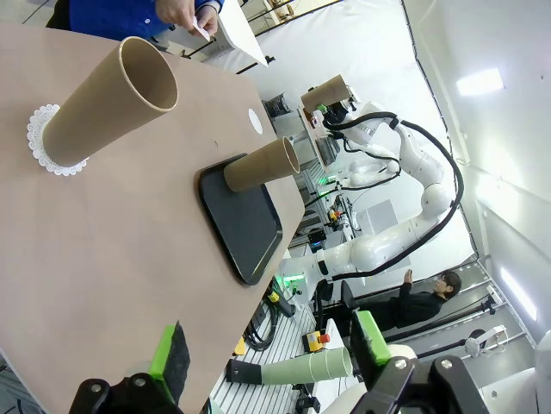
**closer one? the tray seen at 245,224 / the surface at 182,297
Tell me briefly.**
The surface at 182,297 is the nearer one.

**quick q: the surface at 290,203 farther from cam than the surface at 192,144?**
Yes

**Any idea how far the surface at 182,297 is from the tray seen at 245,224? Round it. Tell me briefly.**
It's about 31 cm.

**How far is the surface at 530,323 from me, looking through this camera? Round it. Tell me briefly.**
The depth is 232 cm.

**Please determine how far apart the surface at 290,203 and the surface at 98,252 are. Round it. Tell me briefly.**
The distance is about 84 cm.

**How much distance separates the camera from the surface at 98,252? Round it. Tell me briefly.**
About 33 cm from the camera.

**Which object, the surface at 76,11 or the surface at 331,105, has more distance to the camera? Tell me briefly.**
The surface at 331,105 is further away.

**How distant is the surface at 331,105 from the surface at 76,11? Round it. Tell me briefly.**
Best guess: 86 cm.

